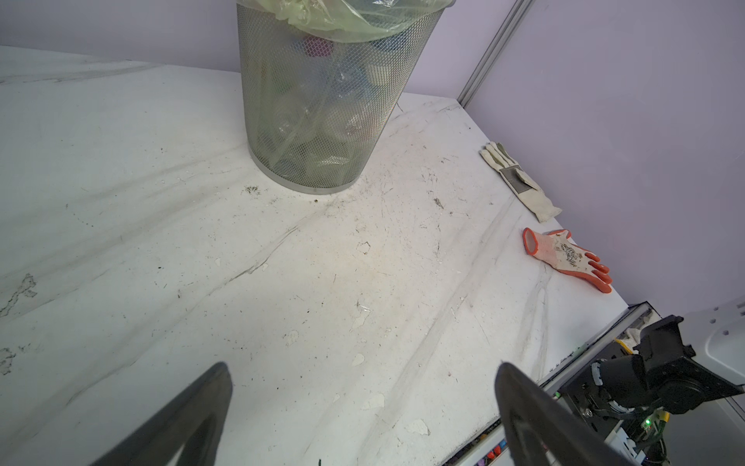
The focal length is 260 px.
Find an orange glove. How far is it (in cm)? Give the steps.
Pixel: (565, 258)
Edges: (525, 229), (610, 278)
Size in the image = √((610 − 525)² + (278 − 229)²) = 98 px
Physical size ≈ 21.2 cm
Distance = focal length × physical size ÷ size in the image = 260 × 21.2 ÷ 98 = 56.2 cm
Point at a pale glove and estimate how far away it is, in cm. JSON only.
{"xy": [520, 181], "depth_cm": 70.1}
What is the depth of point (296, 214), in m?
0.410
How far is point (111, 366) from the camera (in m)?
0.246
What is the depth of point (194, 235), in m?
0.339
